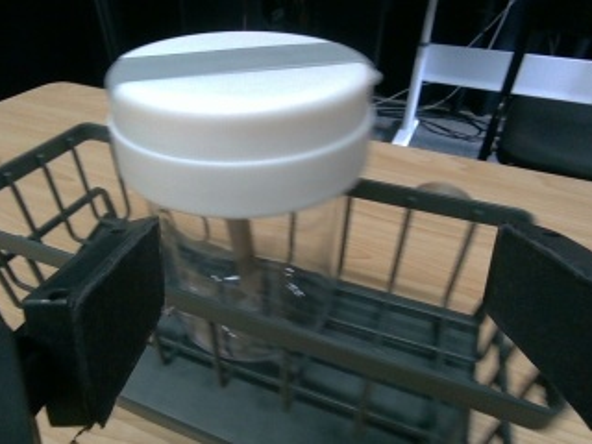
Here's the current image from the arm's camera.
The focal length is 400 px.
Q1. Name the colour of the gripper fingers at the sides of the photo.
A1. The gripper fingers are black.

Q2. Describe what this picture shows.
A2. A clear jar with a white lid sits in a dark wire basket on a wooden-looking table, between two black gripper fingers.

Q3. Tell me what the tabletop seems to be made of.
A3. The tabletop seems to be made of wood or a wood-look laminate.

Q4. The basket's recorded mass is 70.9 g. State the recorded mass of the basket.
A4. 70.9 g

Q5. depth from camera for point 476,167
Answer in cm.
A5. 40.1 cm

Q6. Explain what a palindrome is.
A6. A palindrome is a word or phrase that reads the same forwards and backwards.

